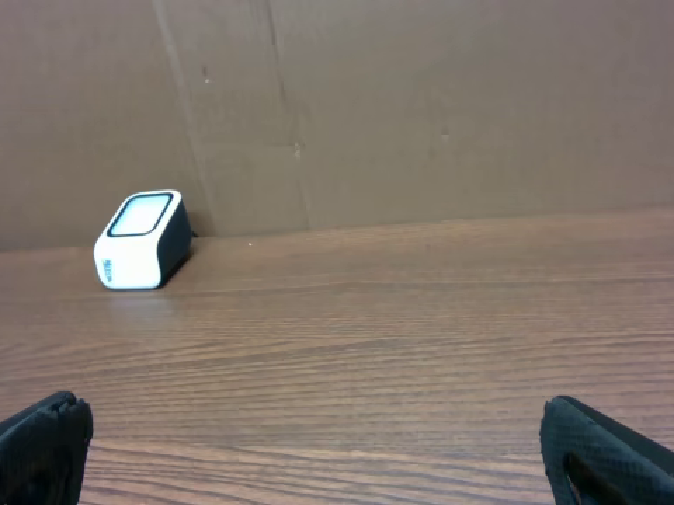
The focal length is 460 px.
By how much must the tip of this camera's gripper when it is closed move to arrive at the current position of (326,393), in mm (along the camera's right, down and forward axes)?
(-6, 77, 264)

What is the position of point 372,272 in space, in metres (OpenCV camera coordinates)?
(0.040, 0.023, 0.520)

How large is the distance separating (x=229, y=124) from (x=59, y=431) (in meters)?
0.57

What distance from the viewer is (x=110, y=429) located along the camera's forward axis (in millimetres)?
354

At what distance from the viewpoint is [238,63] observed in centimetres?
57.1

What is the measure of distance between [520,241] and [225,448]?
393 mm

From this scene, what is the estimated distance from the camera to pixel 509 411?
318mm

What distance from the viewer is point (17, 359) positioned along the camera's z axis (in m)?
0.46

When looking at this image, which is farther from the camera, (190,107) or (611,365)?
(190,107)

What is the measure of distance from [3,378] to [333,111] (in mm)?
465

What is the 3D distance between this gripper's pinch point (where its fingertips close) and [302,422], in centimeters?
25.7

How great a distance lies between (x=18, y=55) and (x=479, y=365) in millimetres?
714

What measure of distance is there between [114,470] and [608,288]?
0.44 metres

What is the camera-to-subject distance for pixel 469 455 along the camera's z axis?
29.2 centimetres

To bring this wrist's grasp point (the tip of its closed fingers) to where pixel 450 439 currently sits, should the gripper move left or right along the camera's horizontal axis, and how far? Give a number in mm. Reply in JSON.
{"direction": "right", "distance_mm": 78}

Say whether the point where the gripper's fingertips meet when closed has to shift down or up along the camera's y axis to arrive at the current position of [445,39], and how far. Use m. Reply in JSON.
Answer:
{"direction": "up", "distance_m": 0.278}

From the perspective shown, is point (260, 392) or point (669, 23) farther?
point (669, 23)

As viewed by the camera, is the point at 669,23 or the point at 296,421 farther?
the point at 669,23

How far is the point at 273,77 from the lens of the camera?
57.2cm

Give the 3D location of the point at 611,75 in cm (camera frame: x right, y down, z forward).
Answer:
(30.7, -19.9, 51.3)

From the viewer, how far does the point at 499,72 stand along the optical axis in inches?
20.82

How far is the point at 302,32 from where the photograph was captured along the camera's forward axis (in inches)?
21.36

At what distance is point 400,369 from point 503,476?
0.11 meters

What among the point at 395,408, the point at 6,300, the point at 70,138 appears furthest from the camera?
the point at 70,138

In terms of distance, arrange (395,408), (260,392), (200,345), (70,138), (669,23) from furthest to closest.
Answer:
(70,138) → (669,23) → (200,345) → (260,392) → (395,408)

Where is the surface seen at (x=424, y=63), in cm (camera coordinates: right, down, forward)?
(10.3, -22.3, 53.7)

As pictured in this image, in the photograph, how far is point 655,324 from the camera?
37.6cm
